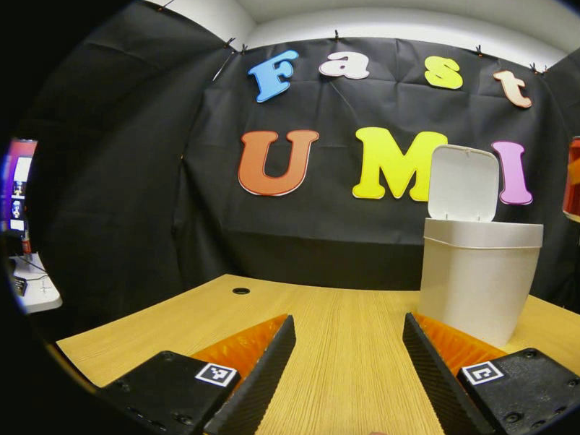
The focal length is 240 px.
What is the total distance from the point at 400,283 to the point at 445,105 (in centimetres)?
86.7

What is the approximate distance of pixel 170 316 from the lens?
0.451m

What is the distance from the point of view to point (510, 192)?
57.9 cm

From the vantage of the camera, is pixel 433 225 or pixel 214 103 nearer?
pixel 433 225

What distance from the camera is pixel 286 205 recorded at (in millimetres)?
825

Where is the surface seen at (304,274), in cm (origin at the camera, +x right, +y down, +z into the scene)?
(4.4, 22.7, 78.6)

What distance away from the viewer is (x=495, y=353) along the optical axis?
59mm

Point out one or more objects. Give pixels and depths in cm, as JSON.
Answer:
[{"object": "garbage bin", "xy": [478, 282], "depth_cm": 24.7}, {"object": "tabletop", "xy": [341, 347], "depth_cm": 36.9}]

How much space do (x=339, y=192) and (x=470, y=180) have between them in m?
0.452

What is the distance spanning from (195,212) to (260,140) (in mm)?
413

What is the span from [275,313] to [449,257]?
42.3cm

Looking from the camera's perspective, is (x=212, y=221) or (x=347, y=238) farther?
(x=212, y=221)

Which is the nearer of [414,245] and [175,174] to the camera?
[414,245]

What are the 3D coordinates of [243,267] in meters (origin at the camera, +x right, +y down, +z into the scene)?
(-0.181, 0.209, 0.845)

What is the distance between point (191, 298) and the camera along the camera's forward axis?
577 millimetres

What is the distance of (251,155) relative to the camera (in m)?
0.873

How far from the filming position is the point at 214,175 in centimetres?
89.5

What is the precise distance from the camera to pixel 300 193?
2.690 ft
